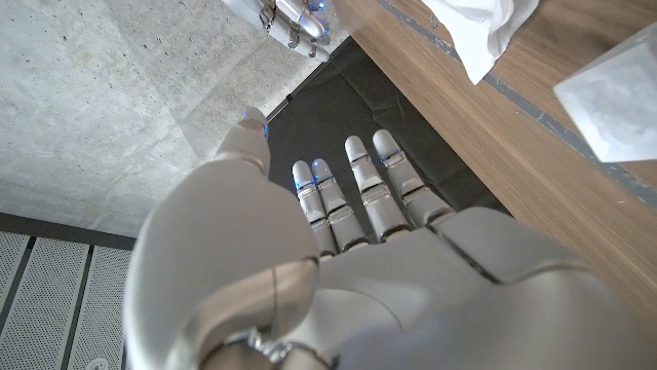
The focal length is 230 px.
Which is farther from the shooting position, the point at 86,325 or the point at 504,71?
the point at 86,325

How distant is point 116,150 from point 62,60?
30.7 cm

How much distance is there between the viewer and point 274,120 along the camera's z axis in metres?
0.943

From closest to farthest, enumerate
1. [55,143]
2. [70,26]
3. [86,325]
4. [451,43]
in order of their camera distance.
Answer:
[451,43] < [70,26] < [55,143] < [86,325]

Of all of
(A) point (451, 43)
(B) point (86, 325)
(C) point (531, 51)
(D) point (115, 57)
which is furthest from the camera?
(B) point (86, 325)

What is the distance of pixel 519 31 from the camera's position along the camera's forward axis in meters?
0.210

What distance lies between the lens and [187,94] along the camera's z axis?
0.835 m

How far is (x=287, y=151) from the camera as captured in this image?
83.2 cm

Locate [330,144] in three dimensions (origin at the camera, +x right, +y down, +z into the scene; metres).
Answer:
(0.021, -0.139, 0.742)

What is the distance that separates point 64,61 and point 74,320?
2.968ft

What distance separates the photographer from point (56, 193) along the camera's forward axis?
0.909 m

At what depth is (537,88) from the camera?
227 millimetres

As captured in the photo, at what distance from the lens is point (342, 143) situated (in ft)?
2.351

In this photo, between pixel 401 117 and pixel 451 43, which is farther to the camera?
pixel 401 117

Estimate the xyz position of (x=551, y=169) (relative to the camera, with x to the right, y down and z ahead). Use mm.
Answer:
(270, -24, 270)

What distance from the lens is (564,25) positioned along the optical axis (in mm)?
174

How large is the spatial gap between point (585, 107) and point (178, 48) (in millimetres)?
941

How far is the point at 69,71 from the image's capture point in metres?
0.675

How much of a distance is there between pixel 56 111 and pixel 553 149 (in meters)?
1.215

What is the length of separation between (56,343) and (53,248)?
352 mm

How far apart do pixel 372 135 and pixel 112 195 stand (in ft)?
3.732

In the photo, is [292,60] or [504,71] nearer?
[504,71]

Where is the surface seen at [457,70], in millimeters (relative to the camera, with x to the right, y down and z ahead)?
(197, -164, 337)
